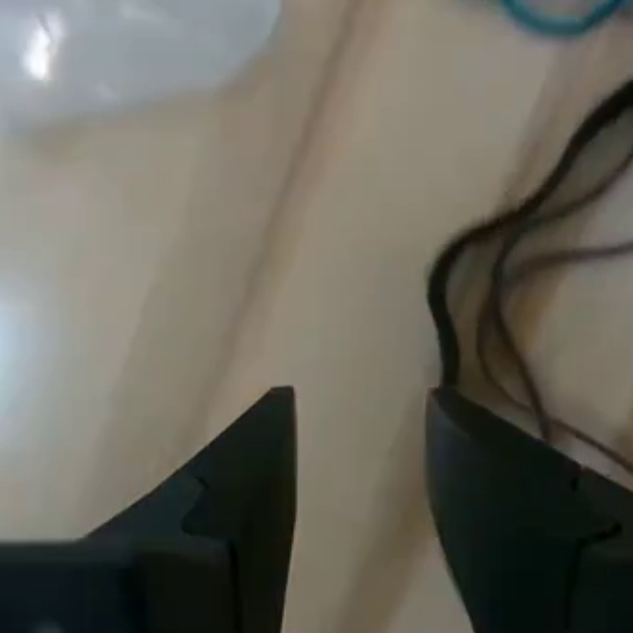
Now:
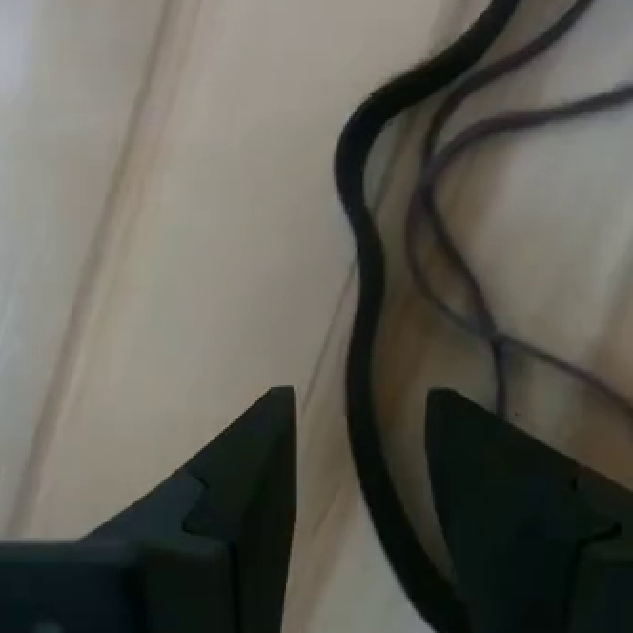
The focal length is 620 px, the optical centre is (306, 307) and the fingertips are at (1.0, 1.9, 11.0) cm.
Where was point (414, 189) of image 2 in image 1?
[485, 300]
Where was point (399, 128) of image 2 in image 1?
[476, 254]
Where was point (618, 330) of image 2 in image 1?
out of view
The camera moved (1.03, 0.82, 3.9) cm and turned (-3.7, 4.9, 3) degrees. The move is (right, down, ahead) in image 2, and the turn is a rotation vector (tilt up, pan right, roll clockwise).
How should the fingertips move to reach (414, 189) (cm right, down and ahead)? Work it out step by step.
Match in image 1: (485, 300)
Lens distortion: small
Corrected for the turn = (485, 300) rotated by (3.7, -4.9, -3) degrees = (428, 253)
Parallax in y = 253 - 189 = 64 px
Pixels from centre = 253 - 307 = -54 px
Depth = (focal length · move down - pixels from centre · move ahead) / parallax = (620 · 0.82 - (-54) · 3.9) / 64 = (508.4 - (-210.6)) / 64 = 719 / 64 = 11.2 cm
Right of the camera = (x - centre x) · depth / focal length = (414 - 306) · 11.2 / 620 = 2.0 cm
Down from the camera = (y - centre y) · depth / focal length = (189 - 307) · 11.2 / 620 = -2.1 cm
From the fingertips = (right, down, depth) - fingertips = (2.0, -2.1, 11.2) - (1.0, 1.9, 11.0) = (1.0, -4.0, 0.2) cm
Between the fingers? no
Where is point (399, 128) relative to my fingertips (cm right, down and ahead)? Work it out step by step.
Match in image 1: (476, 254)
Lens distortion: small
Corrected for the turn = (476, 254) rotated by (3.7, -4.9, -3) degrees = (417, 207)
Parallax in y = 207 - 128 = 79 px
Pixels from centre = 207 - 307 = -100 px
Depth = (focal length · move down - pixels from centre · move ahead) / parallax = (620 · 0.82 - (-100) · 3.9) / 79 = (508.4 - (-390)) / 79 = 898.4 / 79 = 11.4 cm
Right of the camera = (x - centre x) · depth / focal length = (399 - 306) · 11.4 / 620 = 1.7 cm
Down from the camera = (y - centre y) · depth / focal length = (128 - 307) · 11.4 / 620 = -3.3 cm
From the fingertips = (right, down, depth) - fingertips = (1.7, -3.3, 11.4) - (1.0, 1.9, 11.0) = (0.7, -5.2, 0.4) cm
Between the fingers? no
